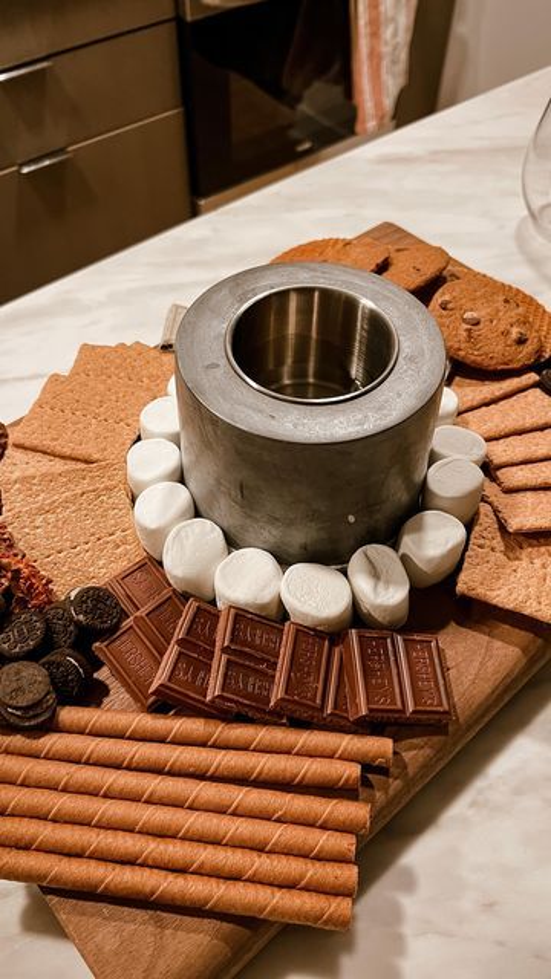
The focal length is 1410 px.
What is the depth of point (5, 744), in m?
0.532
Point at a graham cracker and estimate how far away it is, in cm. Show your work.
Pixel: (95, 403)
Edge pixels: (26, 448), (169, 354)
Span in pixels = √((169 − 26)² + (448 − 354)²) = 171 px
Real span ≈ 8.0 cm
Depth = focal length × real span ÷ span in pixels = 1410 × 8.0 ÷ 171 = 66.0 cm
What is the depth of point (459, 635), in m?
0.586
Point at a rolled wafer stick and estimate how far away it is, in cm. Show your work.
Pixel: (225, 735)
Edge pixels: (57, 716), (391, 753)
Span in pixels = √((391 − 57)² + (753 − 716)²) = 336 px
Real span ≈ 12.7 cm
Depth = focal length × real span ÷ span in pixels = 1410 × 12.7 ÷ 336 = 53.3 cm
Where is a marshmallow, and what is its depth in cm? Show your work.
Pixel: (378, 586)
Edge pixels: (368, 545), (391, 627)
Span in pixels = √((391 − 368)² + (627 − 545)²) = 85 px
Real span ≈ 3.5 cm
Depth = focal length × real span ÷ span in pixels = 1410 × 3.5 ÷ 85 = 58.1 cm
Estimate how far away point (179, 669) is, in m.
0.544
